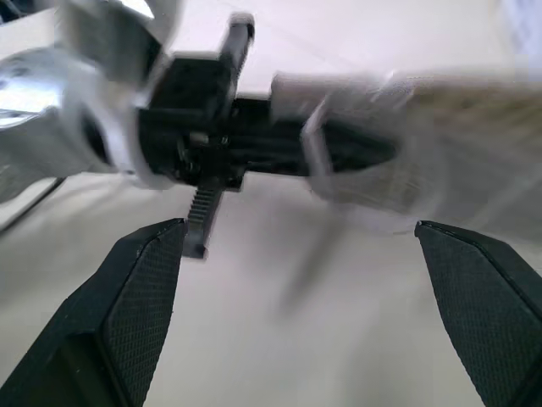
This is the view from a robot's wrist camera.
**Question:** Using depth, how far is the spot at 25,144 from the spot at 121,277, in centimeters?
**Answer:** Approximately 13.0 cm

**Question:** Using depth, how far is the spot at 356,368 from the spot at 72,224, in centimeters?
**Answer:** Approximately 21.8 cm

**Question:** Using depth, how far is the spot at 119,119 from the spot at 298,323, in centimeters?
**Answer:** Approximately 13.5 cm

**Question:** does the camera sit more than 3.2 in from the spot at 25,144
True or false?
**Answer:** True

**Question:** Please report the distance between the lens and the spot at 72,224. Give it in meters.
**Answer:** Approximately 0.247 m

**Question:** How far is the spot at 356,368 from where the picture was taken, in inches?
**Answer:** Approximately 6.0 in

